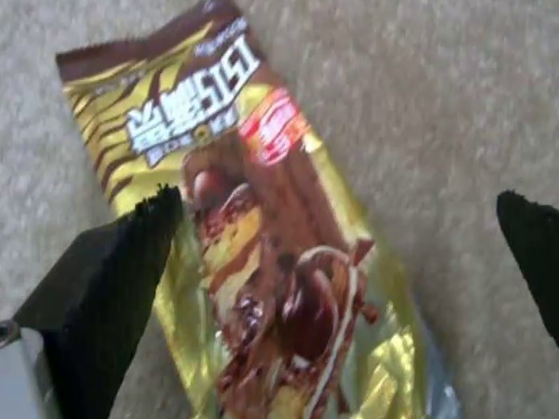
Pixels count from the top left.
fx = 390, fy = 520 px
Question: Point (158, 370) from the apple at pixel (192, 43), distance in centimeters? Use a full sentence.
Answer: I don't see any apple in this image.

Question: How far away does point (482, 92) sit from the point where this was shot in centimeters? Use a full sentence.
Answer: Point (482, 92) is at a depth of 17.5 cm.

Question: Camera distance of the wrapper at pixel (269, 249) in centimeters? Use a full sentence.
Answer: From the lens, the wrapper at pixel (269, 249) is about 13.6 cm away.

